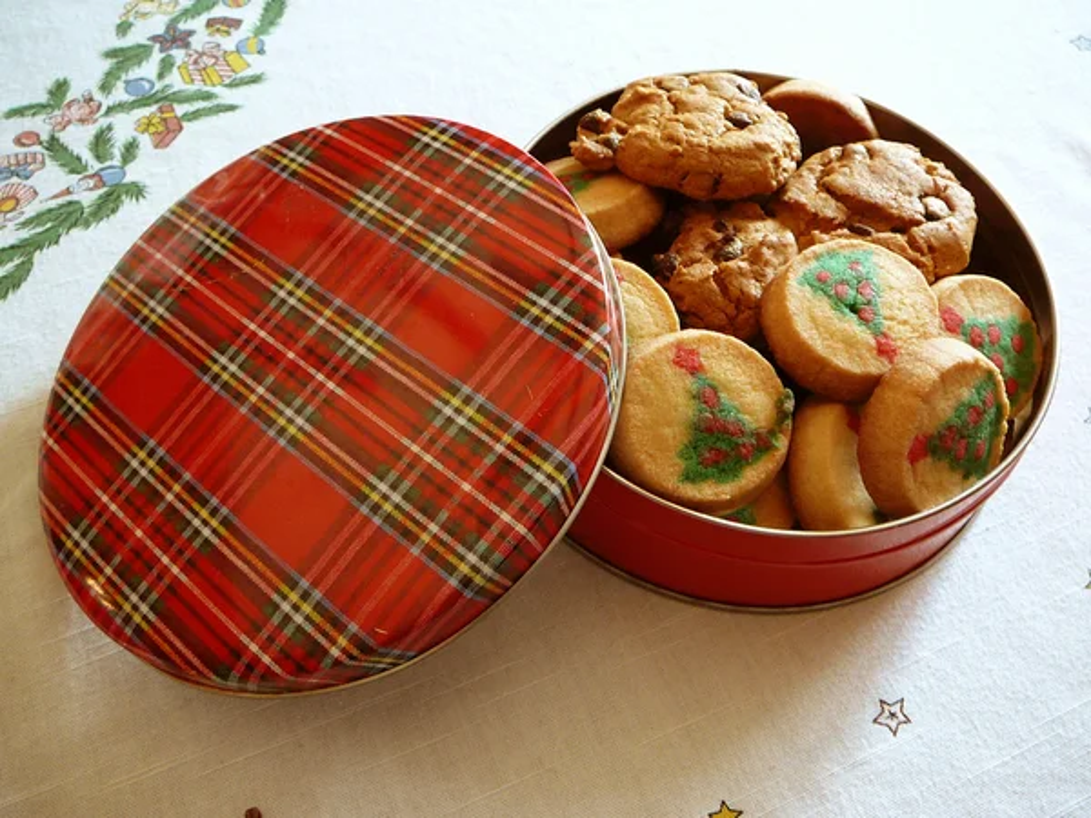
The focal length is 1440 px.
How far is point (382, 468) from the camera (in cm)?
40.5
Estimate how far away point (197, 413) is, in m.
0.426
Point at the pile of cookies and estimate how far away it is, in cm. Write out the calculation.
Position in the image: (795, 306)
Edge pixels: (628, 88), (944, 498)
Span in pixels = sqrt((944 - 628)^2 + (498 - 88)^2) = 518 px
Actual span ≈ 15.9 cm
Depth = focal length * actual span / span in pixels = 1440 * 15.9 / 518 = 44.2 cm
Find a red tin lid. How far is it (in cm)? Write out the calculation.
Position in the image: (330, 406)
Edge pixels: (100, 624), (559, 188)
Span in pixels = sqrt((559 - 100)^2 + (624 - 188)^2) = 633 px
Actual span ≈ 18.4 cm
Depth = focal length * actual span / span in pixels = 1440 * 18.4 / 633 = 41.9 cm
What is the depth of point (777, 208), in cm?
46.9
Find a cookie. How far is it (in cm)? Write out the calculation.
Position in the image: (691, 137)
Edge pixels: (577, 128), (799, 146)
Span in pixels = sqrt((799 - 577)^2 + (146 - 128)^2) = 223 px
Actual span ≈ 7.0 cm
Depth = focal length * actual span / span in pixels = 1440 * 7.0 / 223 = 45.2 cm
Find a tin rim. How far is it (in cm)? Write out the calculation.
Position in the image: (957, 498)
Edge pixels: (619, 88), (993, 480)
Span in pixels = sqrt((993 - 619)^2 + (480 - 88)^2) = 542 px
Actual span ≈ 16.5 cm
Depth = focal length * actual span / span in pixels = 1440 * 16.5 / 542 = 43.8 cm
